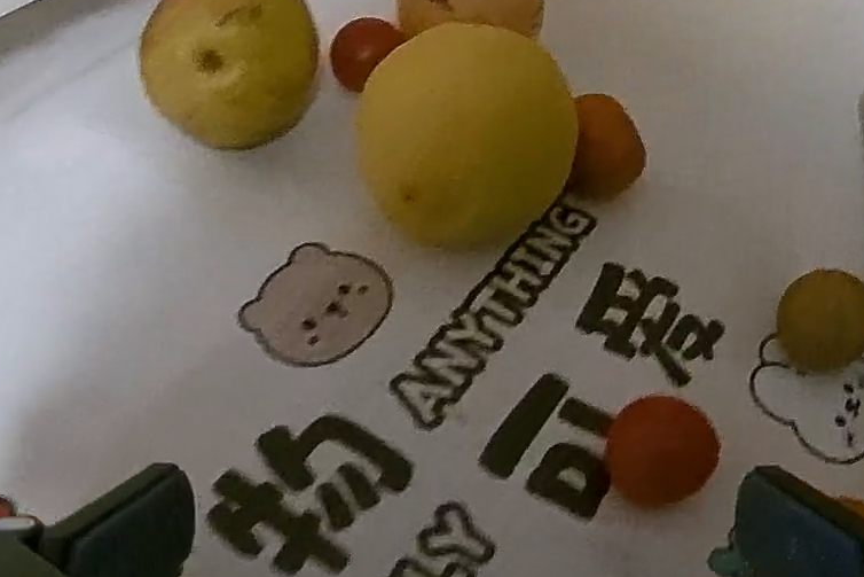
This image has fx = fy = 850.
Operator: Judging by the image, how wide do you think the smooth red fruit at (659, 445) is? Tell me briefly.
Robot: Just about 1.0 inches.
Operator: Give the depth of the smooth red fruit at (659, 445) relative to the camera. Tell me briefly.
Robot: Roughly 6.9 inches.
